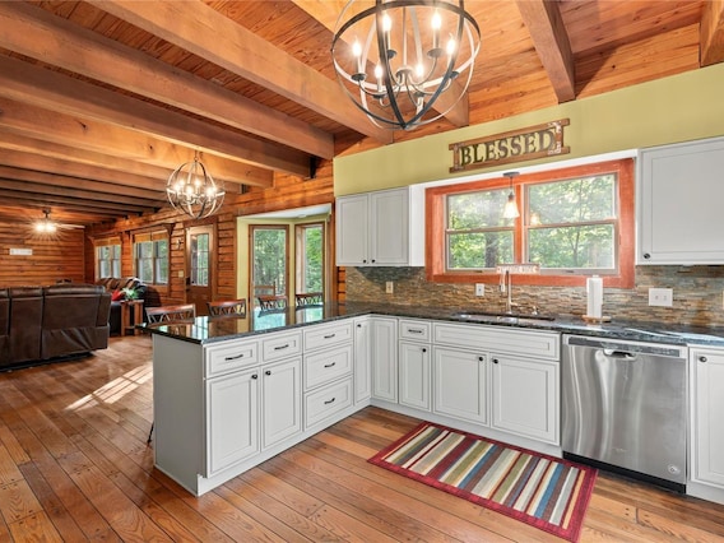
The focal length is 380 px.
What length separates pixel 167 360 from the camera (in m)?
2.40

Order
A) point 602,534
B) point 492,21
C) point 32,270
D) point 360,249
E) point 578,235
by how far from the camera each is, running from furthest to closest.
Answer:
point 32,270
point 360,249
point 578,235
point 492,21
point 602,534

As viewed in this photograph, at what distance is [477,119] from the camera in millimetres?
3489

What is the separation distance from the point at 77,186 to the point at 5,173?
0.83m

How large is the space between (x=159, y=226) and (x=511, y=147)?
6.98 m

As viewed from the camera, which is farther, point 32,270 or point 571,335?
point 32,270

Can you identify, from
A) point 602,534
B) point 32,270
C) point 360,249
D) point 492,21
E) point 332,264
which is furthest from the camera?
point 32,270

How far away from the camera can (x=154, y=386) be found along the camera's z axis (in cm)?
252

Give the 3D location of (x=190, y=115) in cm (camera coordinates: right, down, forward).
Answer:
(-168, -153, 362)

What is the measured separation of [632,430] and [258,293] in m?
5.03

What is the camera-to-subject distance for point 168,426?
240 centimetres

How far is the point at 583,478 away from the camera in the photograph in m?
2.45

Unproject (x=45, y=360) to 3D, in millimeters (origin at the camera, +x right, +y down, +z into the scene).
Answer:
(-4356, 1217, 4992)

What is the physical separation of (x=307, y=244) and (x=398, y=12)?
4.40m

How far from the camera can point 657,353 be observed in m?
2.32

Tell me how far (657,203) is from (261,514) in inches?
122

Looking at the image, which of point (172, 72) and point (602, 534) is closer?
point (602, 534)

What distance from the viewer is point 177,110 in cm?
351

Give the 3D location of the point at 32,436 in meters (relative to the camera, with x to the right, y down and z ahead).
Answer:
(-2.61, 1.31, 2.87)

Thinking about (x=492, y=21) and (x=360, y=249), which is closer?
(x=492, y=21)

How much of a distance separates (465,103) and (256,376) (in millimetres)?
2950

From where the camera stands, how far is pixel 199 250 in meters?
6.74

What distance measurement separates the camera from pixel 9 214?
8433mm
